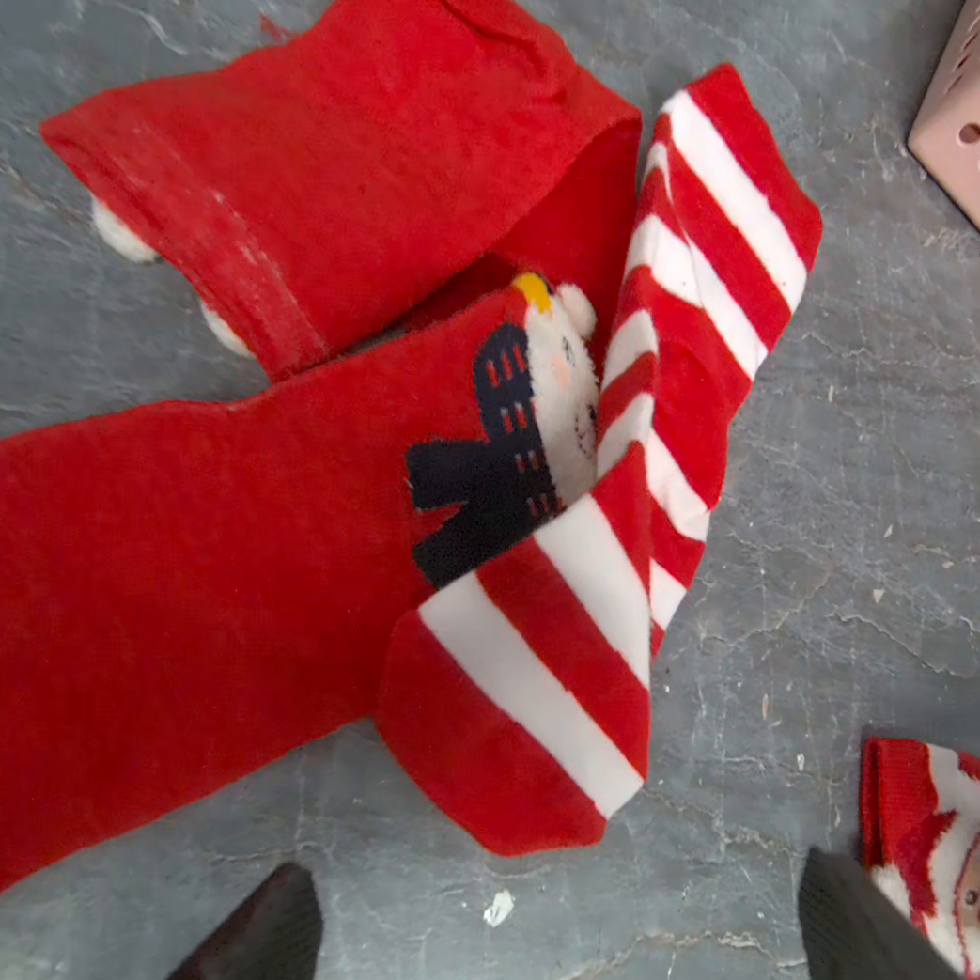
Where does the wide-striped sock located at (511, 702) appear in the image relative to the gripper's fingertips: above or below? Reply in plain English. In the image, the wide-striped sock located at (511, 702) is above the gripper's fingertips.
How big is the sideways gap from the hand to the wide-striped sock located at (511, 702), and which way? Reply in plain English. 1.0 centimetres left, more or less.
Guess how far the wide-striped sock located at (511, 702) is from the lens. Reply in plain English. The camera is 14.8 centimetres from the wide-striped sock located at (511, 702).
